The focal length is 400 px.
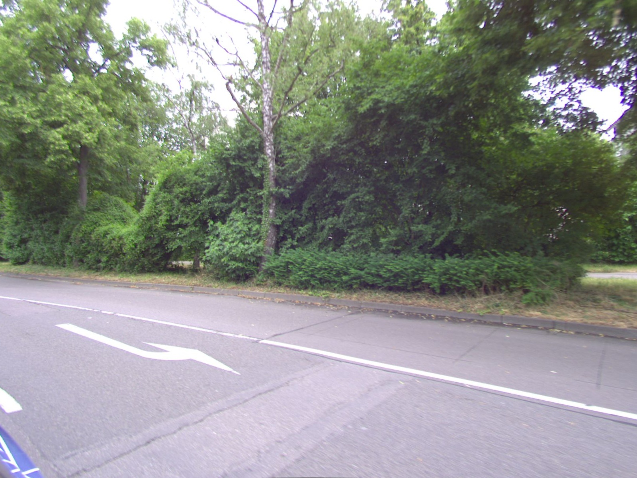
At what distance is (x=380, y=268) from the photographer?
9.50 metres

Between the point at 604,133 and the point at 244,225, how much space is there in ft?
29.7

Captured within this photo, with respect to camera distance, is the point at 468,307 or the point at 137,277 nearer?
the point at 468,307

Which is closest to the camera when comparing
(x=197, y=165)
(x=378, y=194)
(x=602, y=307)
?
(x=602, y=307)

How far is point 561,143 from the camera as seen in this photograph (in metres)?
9.55

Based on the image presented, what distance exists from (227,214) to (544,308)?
10838mm

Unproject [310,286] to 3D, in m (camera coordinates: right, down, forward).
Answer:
(-0.21, 1.22, 10.52)

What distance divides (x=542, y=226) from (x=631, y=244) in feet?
37.7

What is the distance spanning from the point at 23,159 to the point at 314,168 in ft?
43.9

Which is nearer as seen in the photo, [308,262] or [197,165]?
[308,262]

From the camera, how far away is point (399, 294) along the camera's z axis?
9299mm

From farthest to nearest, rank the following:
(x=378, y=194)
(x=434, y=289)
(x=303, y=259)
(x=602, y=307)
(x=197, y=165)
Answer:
(x=197, y=165) > (x=303, y=259) > (x=378, y=194) > (x=434, y=289) > (x=602, y=307)

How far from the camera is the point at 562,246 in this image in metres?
9.66

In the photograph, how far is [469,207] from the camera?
9768mm

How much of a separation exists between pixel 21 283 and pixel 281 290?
12.5 m

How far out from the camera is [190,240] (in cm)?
1369

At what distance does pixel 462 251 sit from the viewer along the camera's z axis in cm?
1000

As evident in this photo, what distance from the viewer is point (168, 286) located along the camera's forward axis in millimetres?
13244

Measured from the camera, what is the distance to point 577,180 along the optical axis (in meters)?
9.13

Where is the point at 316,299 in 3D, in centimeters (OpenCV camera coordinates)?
(-5, 147, 995)

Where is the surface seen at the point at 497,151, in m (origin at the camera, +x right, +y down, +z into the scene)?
(3.90, -1.85, 8.71)

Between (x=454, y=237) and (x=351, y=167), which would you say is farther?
(x=351, y=167)

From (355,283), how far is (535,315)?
12.9ft
